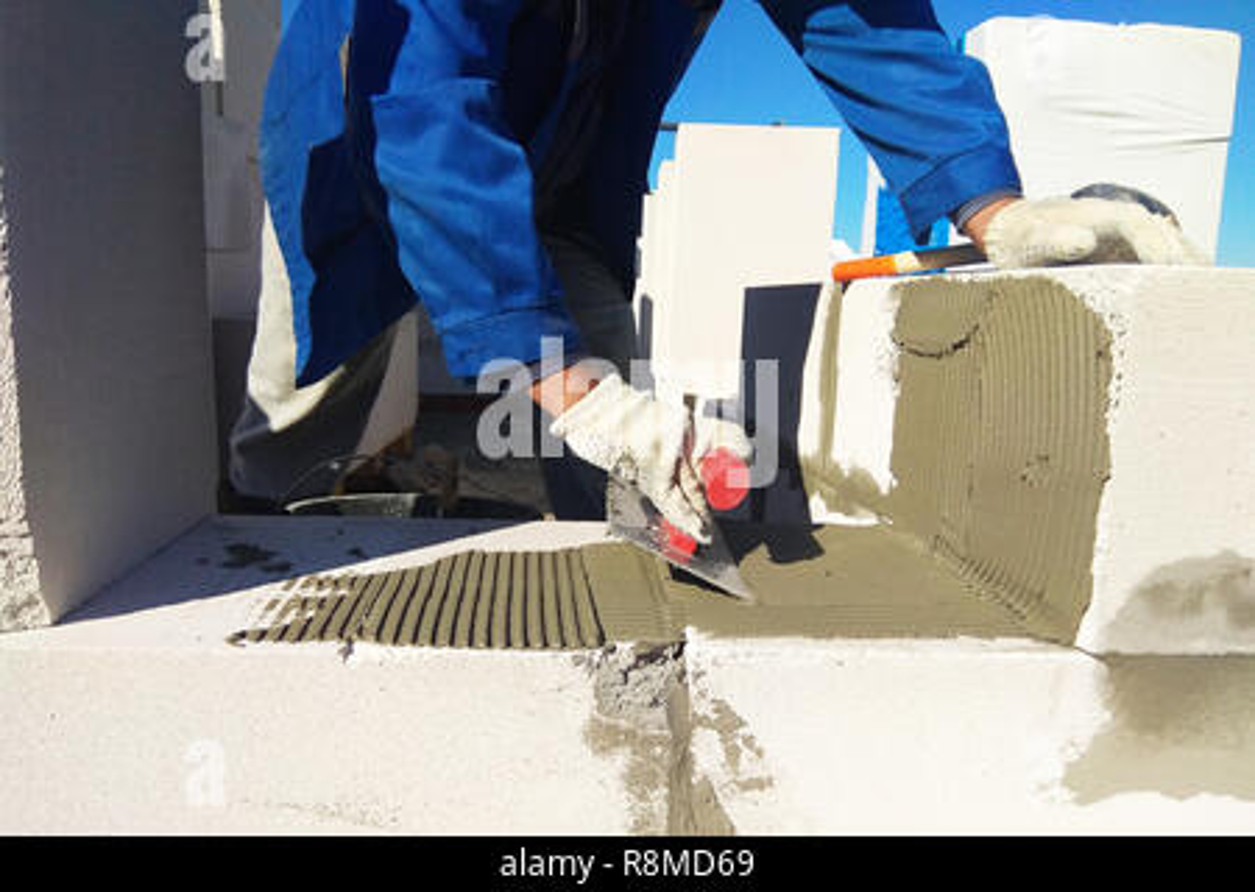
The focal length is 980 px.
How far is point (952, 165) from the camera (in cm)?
92.9
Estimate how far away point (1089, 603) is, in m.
0.669
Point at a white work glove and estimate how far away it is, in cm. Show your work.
Location: (1083, 235)
Opposite edges: (985, 229), (1206, 257)
Span in pixels = √((1206 − 985)² + (257 − 229)²) = 223 px
Actual span ≈ 18.9 cm
Depth = focal length × actual span / span in pixels = 980 × 18.9 / 223 = 83.1 cm
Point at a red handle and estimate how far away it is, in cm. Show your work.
Location: (718, 494)
Opposite edges: (670, 556), (737, 458)
Span in pixels = √((737 − 670)² + (556 − 458)²) = 119 px
Actual span ≈ 9.1 cm
Depth = focal length × actual span / span in pixels = 980 × 9.1 / 119 = 74.9 cm
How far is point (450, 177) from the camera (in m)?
0.711
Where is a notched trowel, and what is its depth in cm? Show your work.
Location: (670, 539)
Opposite edges: (606, 503), (726, 542)
Span in pixels = √((726 − 606)² + (542 − 503)²) = 126 px
Actual span ≈ 9.9 cm
Depth = focal length × actual span / span in pixels = 980 × 9.9 / 126 = 77.0 cm
